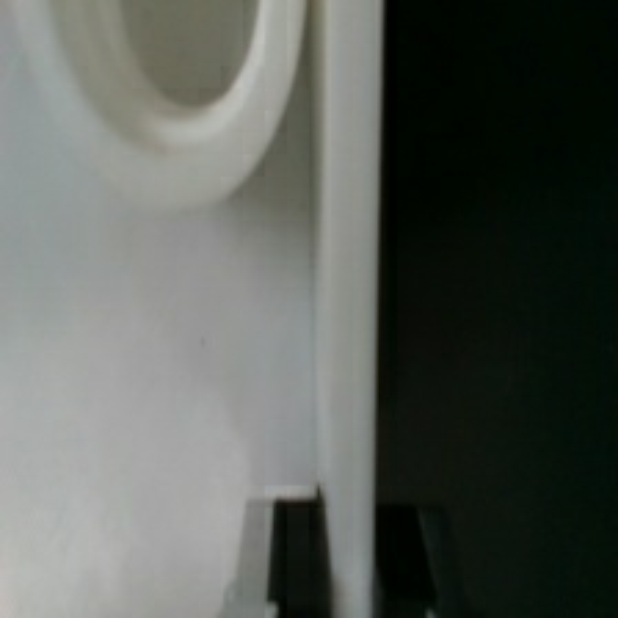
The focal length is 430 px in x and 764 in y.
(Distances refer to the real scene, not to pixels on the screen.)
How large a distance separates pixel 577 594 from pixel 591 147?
0.220 ft

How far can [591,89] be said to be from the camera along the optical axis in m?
0.092

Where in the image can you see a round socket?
[194,84]

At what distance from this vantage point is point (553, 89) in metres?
0.092

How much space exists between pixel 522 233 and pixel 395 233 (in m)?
0.029

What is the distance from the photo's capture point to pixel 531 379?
0.339ft

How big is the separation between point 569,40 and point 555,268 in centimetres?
2.8

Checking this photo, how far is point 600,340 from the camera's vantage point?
103mm

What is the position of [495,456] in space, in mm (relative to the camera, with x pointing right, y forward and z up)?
(44, 106, -21)

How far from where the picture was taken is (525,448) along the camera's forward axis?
106 millimetres

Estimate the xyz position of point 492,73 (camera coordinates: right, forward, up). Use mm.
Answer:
(37, 90, 27)

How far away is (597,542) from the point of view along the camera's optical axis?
0.114 m

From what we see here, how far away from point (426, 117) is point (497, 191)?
0.019 meters

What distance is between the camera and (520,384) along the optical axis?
103mm

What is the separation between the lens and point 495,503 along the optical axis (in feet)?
0.356
